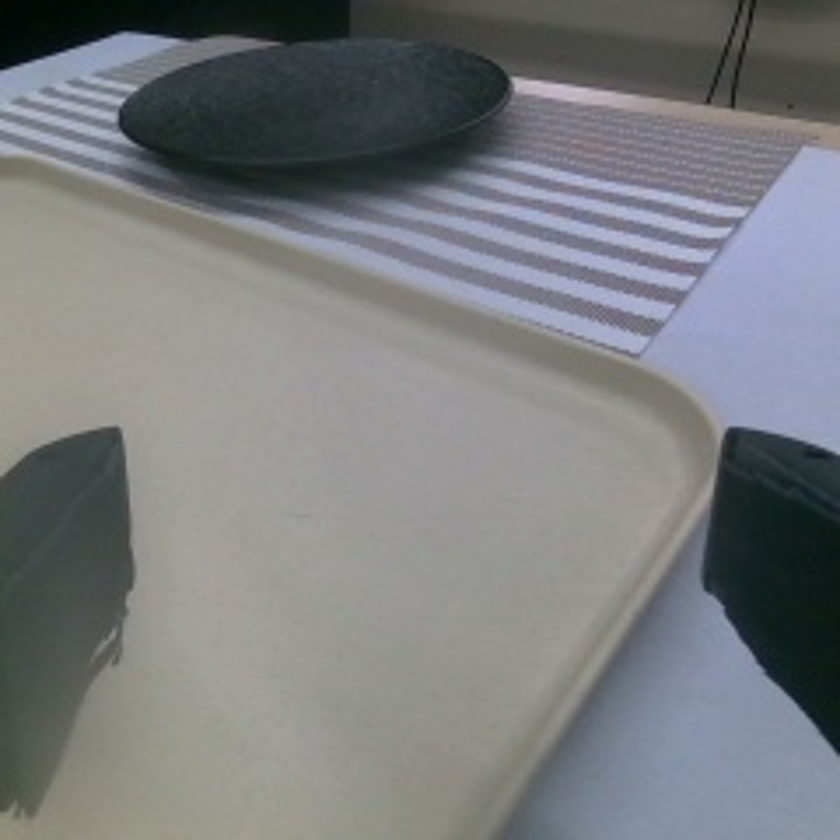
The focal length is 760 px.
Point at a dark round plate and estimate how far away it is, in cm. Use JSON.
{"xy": [316, 103], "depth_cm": 43.2}
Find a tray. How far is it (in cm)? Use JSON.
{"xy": [418, 474], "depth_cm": 20.1}
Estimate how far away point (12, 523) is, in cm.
7.2
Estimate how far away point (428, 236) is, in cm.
31.1
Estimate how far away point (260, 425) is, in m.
0.22
